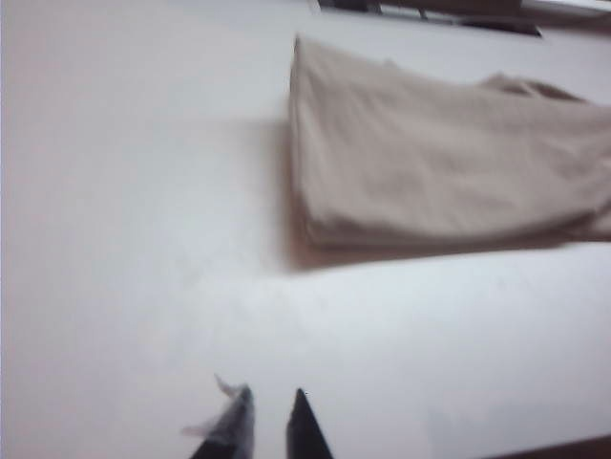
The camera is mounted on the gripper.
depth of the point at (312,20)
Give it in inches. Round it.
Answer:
22
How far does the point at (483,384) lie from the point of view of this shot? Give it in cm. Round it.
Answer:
30
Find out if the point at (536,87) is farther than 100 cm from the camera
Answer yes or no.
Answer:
No
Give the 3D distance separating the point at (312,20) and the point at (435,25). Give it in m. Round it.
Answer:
0.18
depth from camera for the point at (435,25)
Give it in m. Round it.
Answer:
0.61
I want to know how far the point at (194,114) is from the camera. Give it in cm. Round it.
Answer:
41
